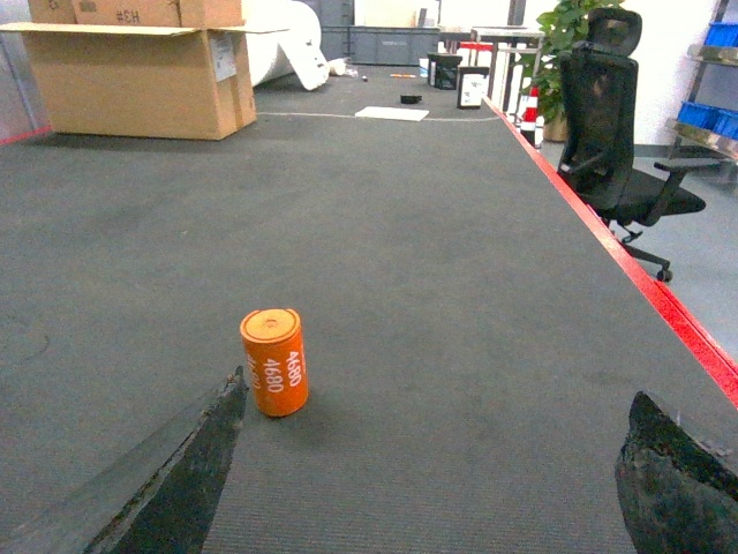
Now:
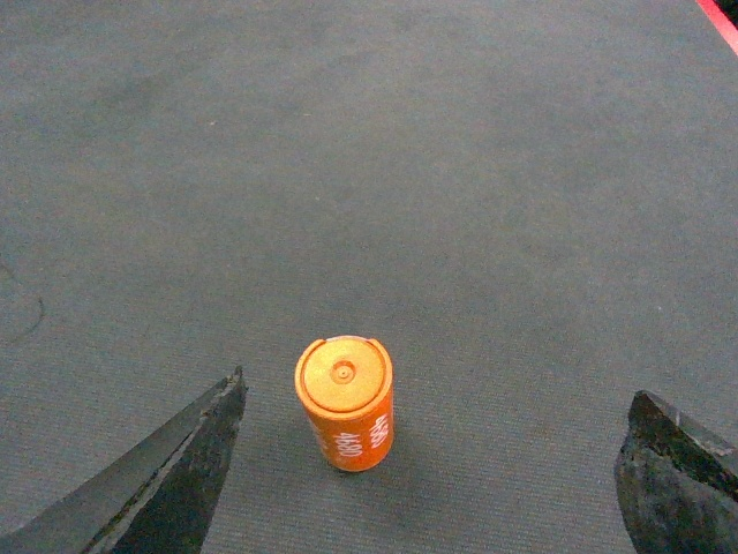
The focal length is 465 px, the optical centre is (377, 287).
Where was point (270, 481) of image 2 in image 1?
hidden
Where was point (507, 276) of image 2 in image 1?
[393, 310]
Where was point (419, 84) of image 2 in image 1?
[340, 208]
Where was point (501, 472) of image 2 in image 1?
[380, 410]
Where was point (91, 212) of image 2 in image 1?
[88, 285]
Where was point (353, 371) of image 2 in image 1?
[276, 322]
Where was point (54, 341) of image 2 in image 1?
[59, 357]
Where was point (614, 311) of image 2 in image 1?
[463, 325]
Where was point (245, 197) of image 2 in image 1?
[207, 274]
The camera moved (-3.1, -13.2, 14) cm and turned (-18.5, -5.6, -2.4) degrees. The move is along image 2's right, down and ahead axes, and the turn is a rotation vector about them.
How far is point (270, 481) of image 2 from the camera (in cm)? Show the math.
Same point in image 1: hidden, so can't triangulate
Depth ≈ 26.4 cm
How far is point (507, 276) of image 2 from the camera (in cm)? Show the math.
Same point in image 1: (393, 310)
Lens distortion: small
With the camera's turn undone = (393, 310) rotated by (18.5, 5.6, 2.4) degrees = (443, 158)
Parallax in y = 158 - 276 = -118 px
Pixels from centre = 158 - 287 = -129 px
Depth = (focal length × move down - pixels from centre × move ahead) / parallax = (465 × (-13.2) - (-129) × 14) / (-118) = (-6138 - (-1806)) / (-118) = -4332 / (-118) = 36.7 cm
